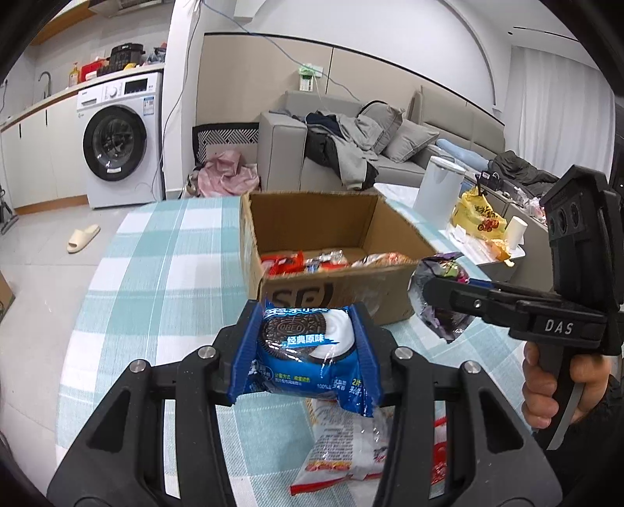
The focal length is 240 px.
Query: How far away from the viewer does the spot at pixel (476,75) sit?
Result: About 183.3 cm.
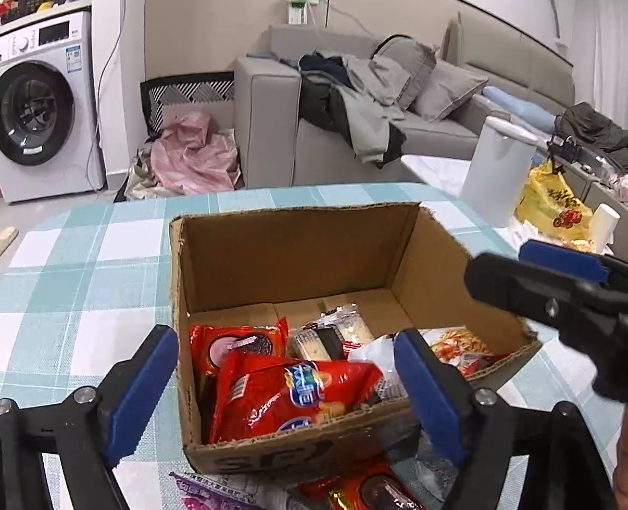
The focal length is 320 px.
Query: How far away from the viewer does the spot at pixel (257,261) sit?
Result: About 25.0 cm.
